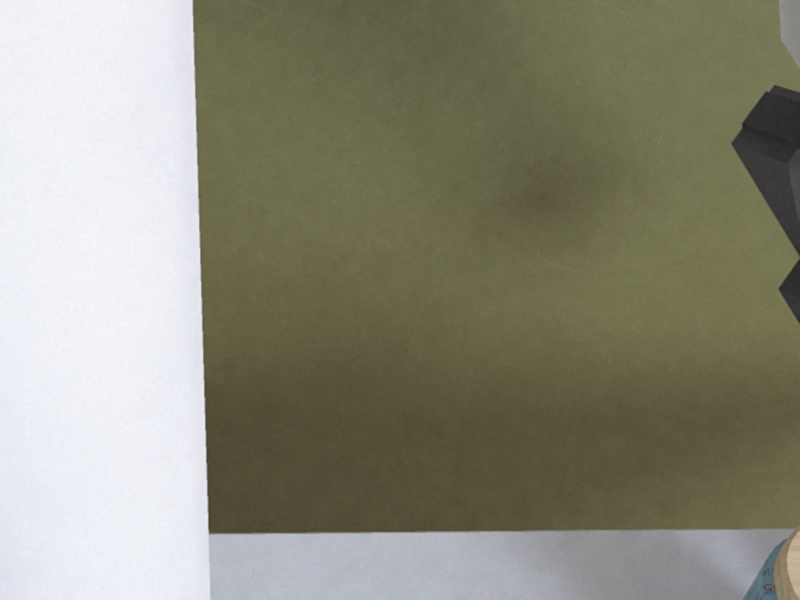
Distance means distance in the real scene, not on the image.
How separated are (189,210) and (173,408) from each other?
47 mm

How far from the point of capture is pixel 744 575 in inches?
21.28

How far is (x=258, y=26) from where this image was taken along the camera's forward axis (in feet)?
1.99

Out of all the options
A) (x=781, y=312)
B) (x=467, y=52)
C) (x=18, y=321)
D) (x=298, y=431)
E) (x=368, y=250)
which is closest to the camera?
(x=18, y=321)

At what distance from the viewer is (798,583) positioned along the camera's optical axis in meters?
0.39

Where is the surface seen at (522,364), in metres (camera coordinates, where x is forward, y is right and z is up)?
(0.860, 0.120, -0.063)

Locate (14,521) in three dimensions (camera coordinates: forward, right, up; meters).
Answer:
(0.183, -0.080, -0.046)

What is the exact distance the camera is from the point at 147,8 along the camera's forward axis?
0.14m

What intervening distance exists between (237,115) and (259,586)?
337 mm

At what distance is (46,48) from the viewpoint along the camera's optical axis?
124 mm

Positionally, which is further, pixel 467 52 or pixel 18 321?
pixel 467 52

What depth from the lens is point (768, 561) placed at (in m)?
0.42

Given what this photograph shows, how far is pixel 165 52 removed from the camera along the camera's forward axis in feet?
0.47

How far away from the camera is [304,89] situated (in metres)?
0.64

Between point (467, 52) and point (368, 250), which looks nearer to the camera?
point (467, 52)

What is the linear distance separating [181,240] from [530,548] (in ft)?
1.42

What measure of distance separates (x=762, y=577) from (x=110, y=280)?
1.212 ft

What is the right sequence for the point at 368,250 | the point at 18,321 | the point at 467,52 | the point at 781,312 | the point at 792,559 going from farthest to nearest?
1. the point at 781,312
2. the point at 368,250
3. the point at 467,52
4. the point at 792,559
5. the point at 18,321

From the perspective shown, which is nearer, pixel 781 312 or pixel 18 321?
pixel 18 321

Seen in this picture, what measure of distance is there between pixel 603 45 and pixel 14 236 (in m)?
0.55

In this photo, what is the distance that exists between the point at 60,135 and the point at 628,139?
0.60m

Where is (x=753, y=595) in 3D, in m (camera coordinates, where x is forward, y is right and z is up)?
(0.426, 0.171, -0.143)

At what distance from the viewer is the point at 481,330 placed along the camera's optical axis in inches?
32.48
